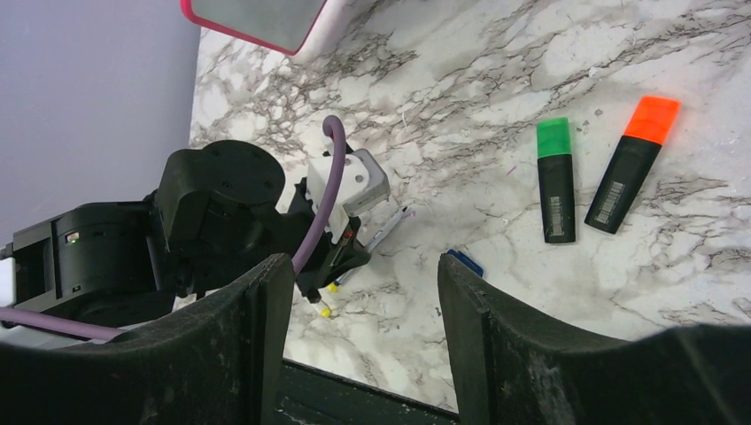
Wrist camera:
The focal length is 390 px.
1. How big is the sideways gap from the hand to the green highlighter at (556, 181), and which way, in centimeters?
15.4 cm to the right
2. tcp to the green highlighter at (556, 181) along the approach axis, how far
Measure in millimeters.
143 mm
